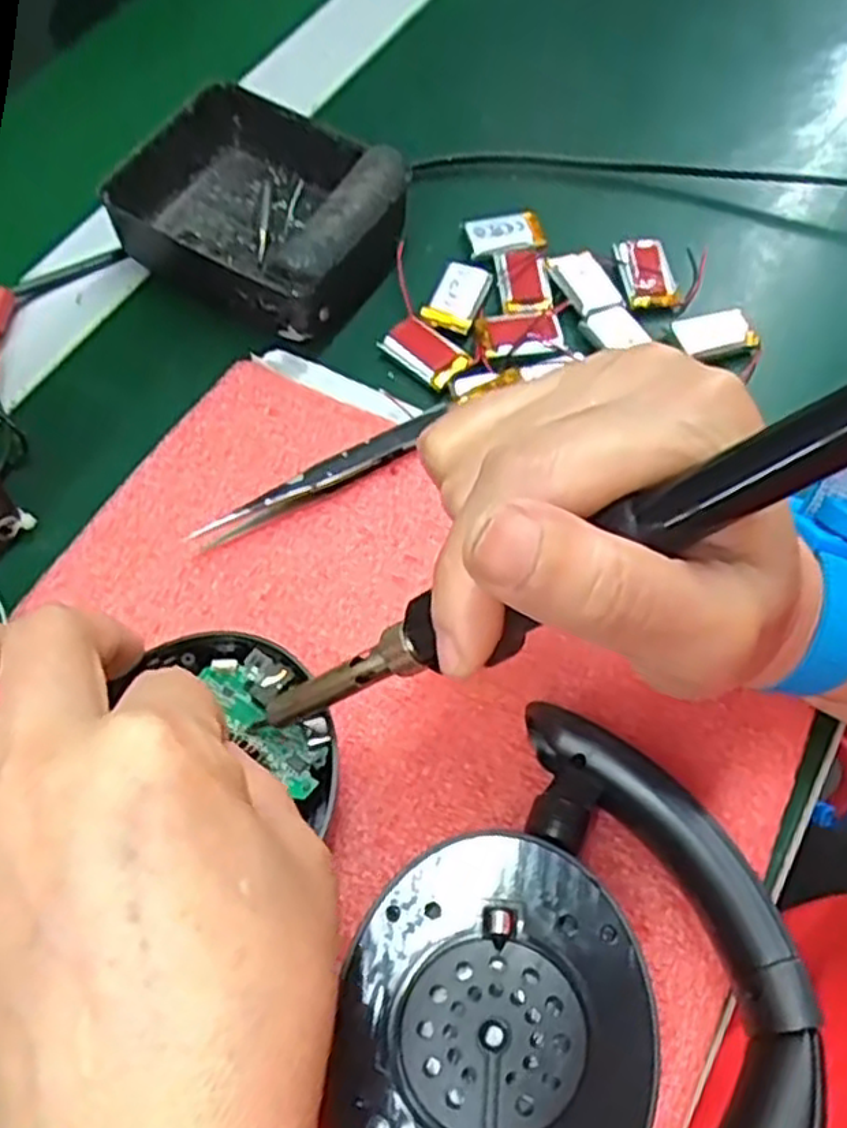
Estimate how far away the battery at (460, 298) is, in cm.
33.3
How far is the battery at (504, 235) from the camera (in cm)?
35.2
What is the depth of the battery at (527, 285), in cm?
33.9
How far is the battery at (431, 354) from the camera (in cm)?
32.3
